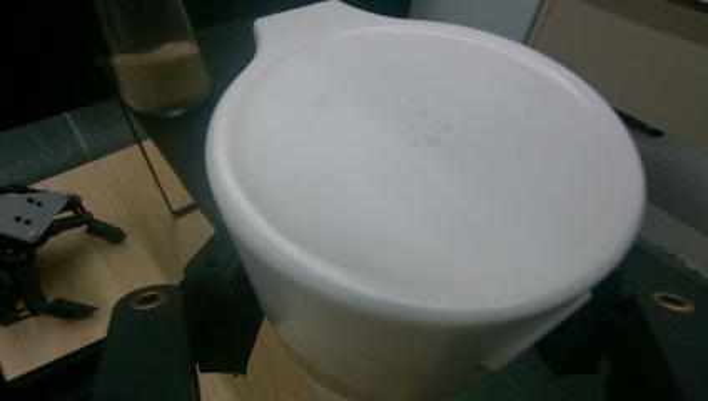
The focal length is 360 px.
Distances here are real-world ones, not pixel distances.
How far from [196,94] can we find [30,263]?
0.794ft

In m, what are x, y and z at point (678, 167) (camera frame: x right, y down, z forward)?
(1.505, -0.149, 1.667)

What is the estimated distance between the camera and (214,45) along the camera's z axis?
35.3 cm

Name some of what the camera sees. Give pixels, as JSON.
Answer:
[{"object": "white lid", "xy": [426, 157]}]

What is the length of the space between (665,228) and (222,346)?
185.9 centimetres

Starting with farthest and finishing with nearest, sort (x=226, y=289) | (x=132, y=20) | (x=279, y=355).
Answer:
1. (x=279, y=355)
2. (x=132, y=20)
3. (x=226, y=289)

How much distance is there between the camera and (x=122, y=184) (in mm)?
488

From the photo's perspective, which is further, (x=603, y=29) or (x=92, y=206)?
(x=603, y=29)

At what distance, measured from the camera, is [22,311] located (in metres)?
0.343

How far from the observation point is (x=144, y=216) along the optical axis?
1.489 ft

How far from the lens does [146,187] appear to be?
0.486m

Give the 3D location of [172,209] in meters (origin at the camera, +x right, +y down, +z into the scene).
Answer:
(-0.230, 0.012, 0.462)

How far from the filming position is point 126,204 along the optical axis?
0.464 metres

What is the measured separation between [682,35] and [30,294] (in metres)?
1.558

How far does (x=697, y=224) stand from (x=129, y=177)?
6.334ft

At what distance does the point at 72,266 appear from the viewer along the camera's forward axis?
1.311ft

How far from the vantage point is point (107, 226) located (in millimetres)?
403

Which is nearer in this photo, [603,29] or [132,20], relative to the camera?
[132,20]
